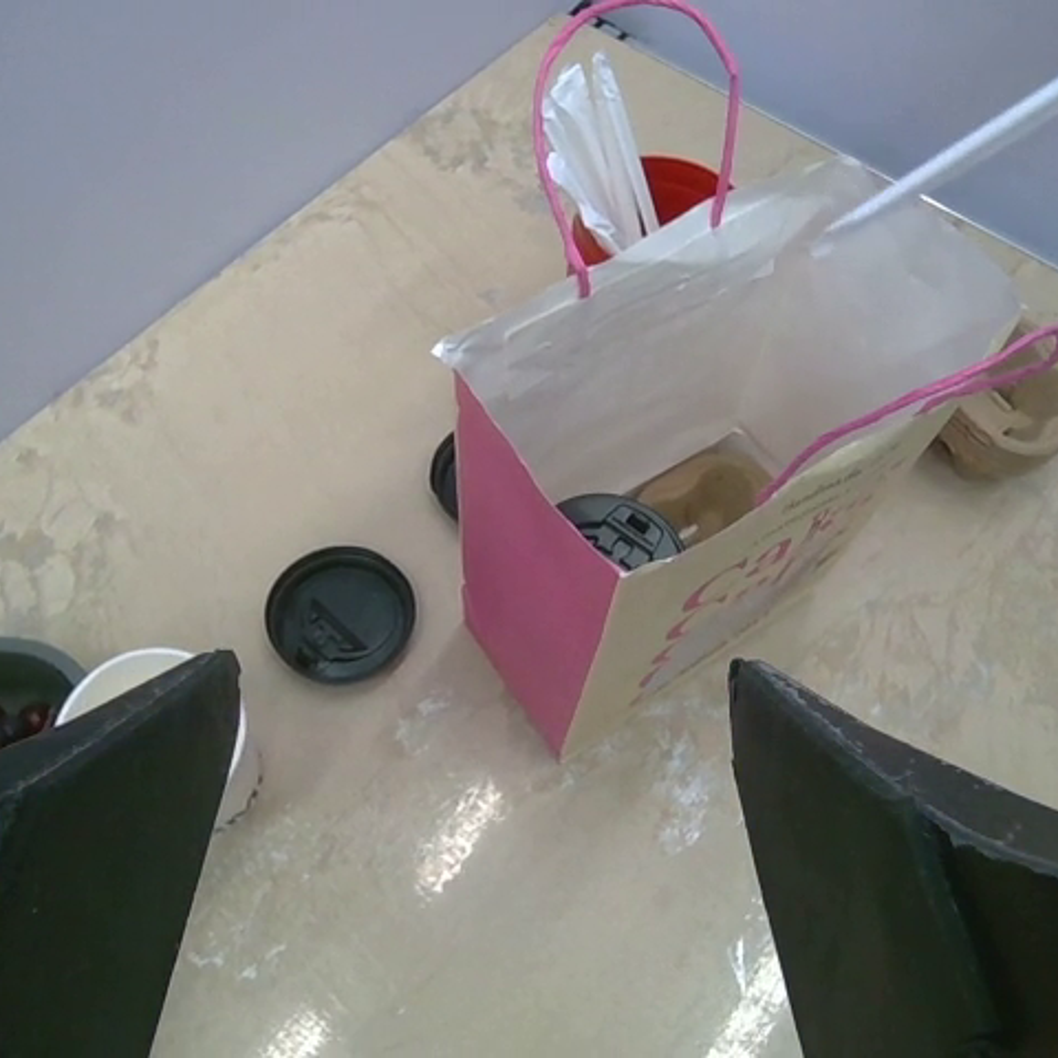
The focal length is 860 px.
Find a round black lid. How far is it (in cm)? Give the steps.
Position in the image: (340, 616)
Edge pixels: (290, 665), (391, 563)
Size in the image = sqrt((391 - 290)^2 + (665 - 563)^2) = 144 px
True size ≈ 8.9 cm
Depth = focal length * true size / size in the image = 860 * 8.9 / 144 = 53.2 cm
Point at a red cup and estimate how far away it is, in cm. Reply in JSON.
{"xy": [677, 181], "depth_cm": 54.6}
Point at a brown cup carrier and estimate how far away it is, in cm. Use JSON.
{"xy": [1006, 430], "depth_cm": 59.7}
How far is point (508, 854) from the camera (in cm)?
49.1
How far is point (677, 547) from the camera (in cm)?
40.4
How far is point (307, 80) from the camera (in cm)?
64.0
